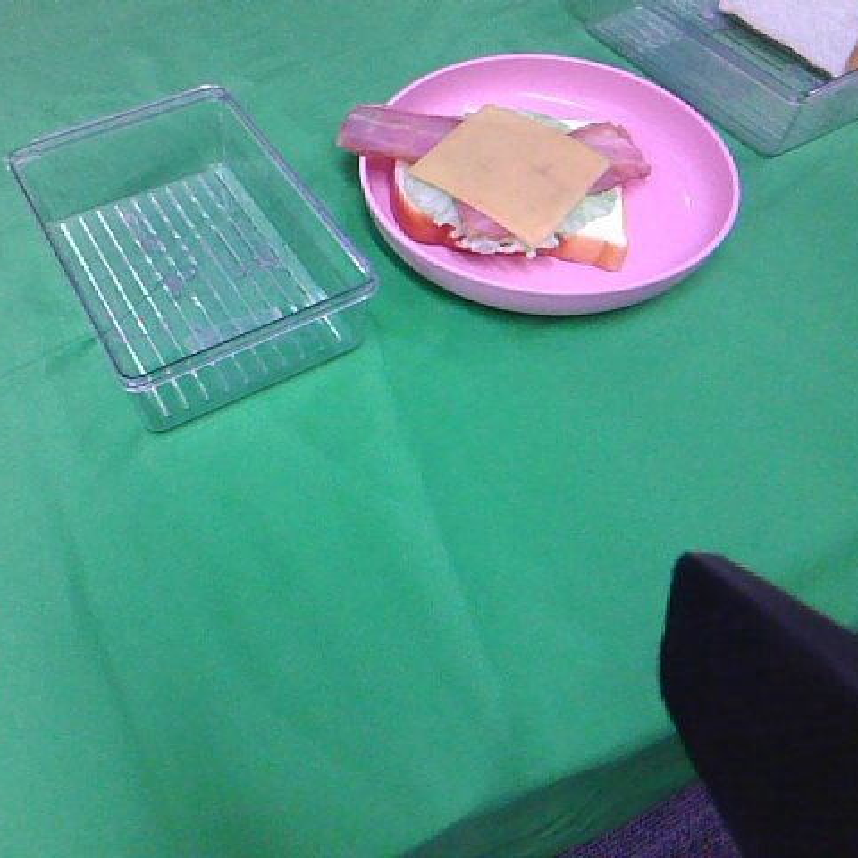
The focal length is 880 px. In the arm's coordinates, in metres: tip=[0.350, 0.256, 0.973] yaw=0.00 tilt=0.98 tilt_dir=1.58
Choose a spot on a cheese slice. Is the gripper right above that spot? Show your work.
Cheese slice: pixel (503, 161)
Spot straight below the gripper: below the picture
Gap right in the picture ≈ 0.101 m
Gap up in the picture ≈ 0.347 m
Picture right, in the arm's axes = (cos(yaw), sin(yaw)) = (cos(0.00), sin(0.00)) = (1.000, 0.000)
Picture up, in the arm's axes = (-sin(yaw), cos(yaw)) = (0.000, 1.000)
Move = gap right × picture right + gap up × picture up = 0.101 × (1.000, 0.000) + 0.347 × (0.000, 1.000) = (0.101, 0.347) m
New position = tip + move = (0.350, 0.256) + (0.101, 0.347) = (0.451, 0.603) m
Distance to move = √(0.101² + 0.347²) = 0.361 m
Lined up (within 0.02 m)? 0.361 ≥ 0.02, so no
